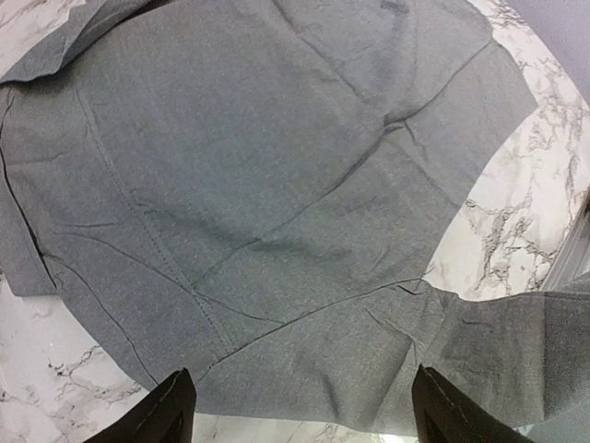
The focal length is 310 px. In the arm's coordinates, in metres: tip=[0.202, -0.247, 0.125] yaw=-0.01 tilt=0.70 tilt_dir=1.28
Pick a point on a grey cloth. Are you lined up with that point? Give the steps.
Grey cloth: pixel (236, 184)
Going straight down, the gripper lands at: (267, 345)
Gap right in the image ≈ -0.022 m
Gap up in the image ≈ 0.111 m
Image right, in the arm's axes = (cos(yaw), sin(yaw)) = (cos(-0.01), sin(-0.01)) = (1.000, -0.010)
Image up, in the arm's axes = (-sin(yaw), cos(yaw)) = (0.010, 1.000)
Move = gap right * image right + gap up * image up = -0.022 * (1.000, -0.010) + 0.111 * (0.010, 1.000) = (-0.021, 0.111) m
Goal = tip + move = (0.202, -0.247) + (-0.021, 0.111) = (0.181, -0.136) m
Distance to move = sqrt((-0.021)^2 + 0.111^2) = 0.113 m
Lined up (within 0.02 m)? 0.113 >= 0.02, so no
